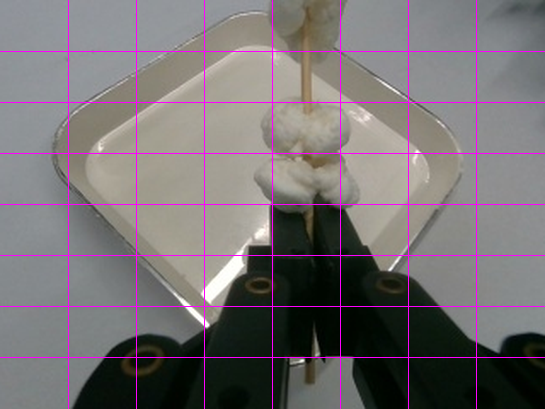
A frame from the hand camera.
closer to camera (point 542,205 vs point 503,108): point 542,205
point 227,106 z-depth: 19.8 centimetres
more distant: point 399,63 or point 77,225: point 399,63
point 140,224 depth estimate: 16.3 centimetres
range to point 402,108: 19.7 centimetres
